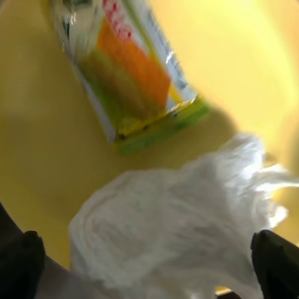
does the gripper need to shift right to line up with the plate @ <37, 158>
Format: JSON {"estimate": false}
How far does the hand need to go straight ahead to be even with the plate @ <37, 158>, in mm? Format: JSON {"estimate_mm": 44}
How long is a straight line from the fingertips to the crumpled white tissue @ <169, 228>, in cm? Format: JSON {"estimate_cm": 1.1}
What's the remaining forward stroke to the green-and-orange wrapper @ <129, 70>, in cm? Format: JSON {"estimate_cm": 6.1}
